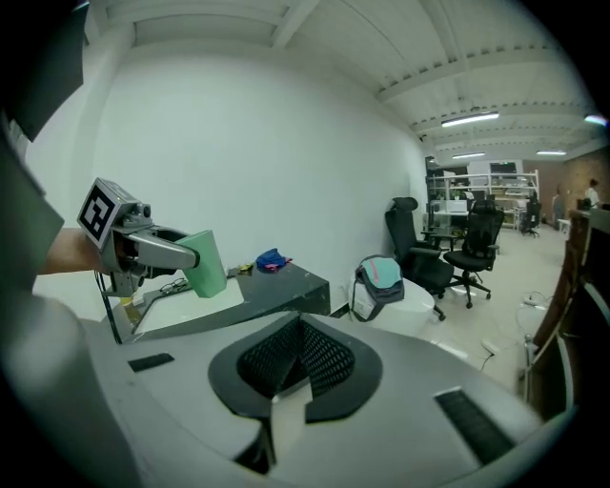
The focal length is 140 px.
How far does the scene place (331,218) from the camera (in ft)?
3.850

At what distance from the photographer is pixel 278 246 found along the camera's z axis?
94.1cm

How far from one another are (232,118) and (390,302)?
4.975 ft

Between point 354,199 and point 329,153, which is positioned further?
point 354,199

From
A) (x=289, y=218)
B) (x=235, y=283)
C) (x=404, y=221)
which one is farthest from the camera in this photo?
(x=404, y=221)

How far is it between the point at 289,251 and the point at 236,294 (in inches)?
20.88

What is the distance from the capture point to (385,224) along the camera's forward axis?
1705 millimetres

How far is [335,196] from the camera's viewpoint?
3.858 ft

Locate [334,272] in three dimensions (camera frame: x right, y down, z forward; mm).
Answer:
(298, 260, 1259)

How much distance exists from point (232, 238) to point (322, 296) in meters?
0.587

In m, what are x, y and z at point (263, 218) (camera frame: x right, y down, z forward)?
(-0.229, -0.150, 0.866)

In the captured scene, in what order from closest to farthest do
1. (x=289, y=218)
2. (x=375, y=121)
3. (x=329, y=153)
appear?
(x=289, y=218)
(x=329, y=153)
(x=375, y=121)

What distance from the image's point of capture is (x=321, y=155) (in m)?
1.059

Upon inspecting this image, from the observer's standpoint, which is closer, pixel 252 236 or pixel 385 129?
pixel 252 236

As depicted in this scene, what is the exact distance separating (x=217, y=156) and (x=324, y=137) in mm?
869

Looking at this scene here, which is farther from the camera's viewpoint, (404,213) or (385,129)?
(385,129)

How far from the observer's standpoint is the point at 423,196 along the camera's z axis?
8.871 feet

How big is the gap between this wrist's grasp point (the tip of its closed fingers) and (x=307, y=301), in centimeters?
38.9

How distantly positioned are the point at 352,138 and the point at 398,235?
1075 millimetres

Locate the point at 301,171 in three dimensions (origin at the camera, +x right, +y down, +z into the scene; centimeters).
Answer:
(0.7, -51.9, 97.6)

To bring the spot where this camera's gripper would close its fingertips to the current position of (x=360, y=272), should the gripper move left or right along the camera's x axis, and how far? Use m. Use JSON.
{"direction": "right", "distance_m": 0.452}

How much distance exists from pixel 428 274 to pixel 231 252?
1.572 metres

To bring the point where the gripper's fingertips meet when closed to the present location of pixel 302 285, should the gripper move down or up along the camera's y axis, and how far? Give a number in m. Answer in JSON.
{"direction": "down", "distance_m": 0.102}

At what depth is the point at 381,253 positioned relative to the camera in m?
1.705

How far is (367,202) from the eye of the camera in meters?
1.439

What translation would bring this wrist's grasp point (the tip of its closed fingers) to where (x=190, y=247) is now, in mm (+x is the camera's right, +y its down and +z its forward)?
(-132, -48, 49)

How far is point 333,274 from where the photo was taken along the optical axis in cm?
125.3
